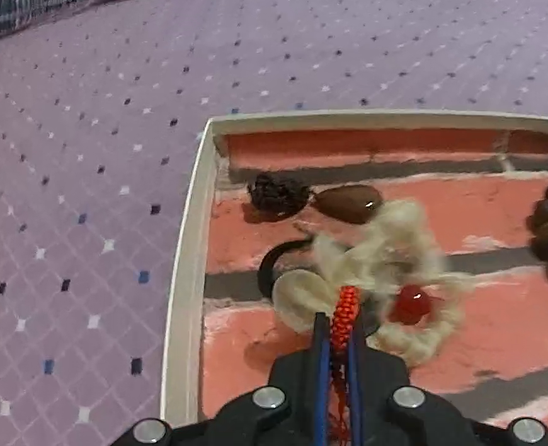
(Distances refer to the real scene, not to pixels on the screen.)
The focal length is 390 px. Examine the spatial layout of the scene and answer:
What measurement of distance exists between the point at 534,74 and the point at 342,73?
23.8 cm

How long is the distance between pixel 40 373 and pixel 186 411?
93 mm

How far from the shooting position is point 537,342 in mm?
152

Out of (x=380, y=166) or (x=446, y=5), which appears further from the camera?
(x=446, y=5)

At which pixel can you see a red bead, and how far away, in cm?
[412,302], 15.4 cm

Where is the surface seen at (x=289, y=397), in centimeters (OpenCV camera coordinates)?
(0.2, 3.7, 7.8)

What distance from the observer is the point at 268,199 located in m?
0.213

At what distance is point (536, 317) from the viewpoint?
6.36 inches

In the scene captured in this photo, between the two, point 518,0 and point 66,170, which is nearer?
point 66,170

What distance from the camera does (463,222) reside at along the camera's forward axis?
0.210 metres

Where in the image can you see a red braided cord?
(343, 313)

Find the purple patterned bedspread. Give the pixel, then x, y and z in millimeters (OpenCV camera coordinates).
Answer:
[50,183], at (-179, -30, 271)

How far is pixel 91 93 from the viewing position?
14.73 inches

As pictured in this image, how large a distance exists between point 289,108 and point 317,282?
19.9 centimetres

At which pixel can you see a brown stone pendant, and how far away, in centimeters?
[349,204], 21.5 centimeters

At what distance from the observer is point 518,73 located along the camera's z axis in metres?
0.351

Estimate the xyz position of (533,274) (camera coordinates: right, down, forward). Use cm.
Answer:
(14.3, 2.9, 17.9)

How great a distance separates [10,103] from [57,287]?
0.345 m

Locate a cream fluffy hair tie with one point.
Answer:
(397, 248)

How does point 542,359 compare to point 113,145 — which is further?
point 113,145

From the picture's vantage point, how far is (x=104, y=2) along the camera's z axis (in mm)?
699

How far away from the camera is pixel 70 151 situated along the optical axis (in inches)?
11.76

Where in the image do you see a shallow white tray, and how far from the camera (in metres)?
[182, 287], 0.163 metres
